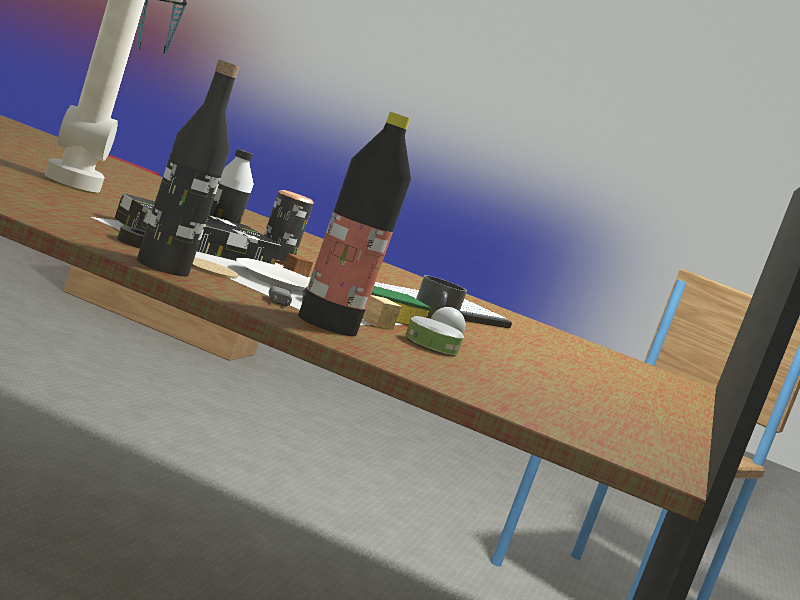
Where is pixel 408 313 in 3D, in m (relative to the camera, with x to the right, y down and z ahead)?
(0.014, 0.022, 1.939)

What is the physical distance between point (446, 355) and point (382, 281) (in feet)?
1.96

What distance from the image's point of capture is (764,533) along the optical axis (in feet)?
14.57

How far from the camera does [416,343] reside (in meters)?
1.80

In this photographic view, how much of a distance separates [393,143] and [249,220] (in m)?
1.01

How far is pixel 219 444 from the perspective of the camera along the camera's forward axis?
323.2 cm

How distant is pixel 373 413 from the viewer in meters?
4.17

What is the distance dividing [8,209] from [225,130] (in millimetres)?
343

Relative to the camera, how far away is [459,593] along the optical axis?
2.77 metres

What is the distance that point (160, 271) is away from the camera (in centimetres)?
166.8

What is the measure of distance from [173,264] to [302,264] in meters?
0.39

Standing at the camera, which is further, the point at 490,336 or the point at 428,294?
the point at 490,336

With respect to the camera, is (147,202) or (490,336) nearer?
(147,202)

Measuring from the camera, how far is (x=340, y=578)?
2610mm

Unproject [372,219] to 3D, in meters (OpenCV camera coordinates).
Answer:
(-0.037, -0.110, 1.642)

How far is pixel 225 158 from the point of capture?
5.496 feet

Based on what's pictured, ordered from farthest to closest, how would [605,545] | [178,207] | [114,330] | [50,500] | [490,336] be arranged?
1. [114,330]
2. [605,545]
3. [50,500]
4. [490,336]
5. [178,207]
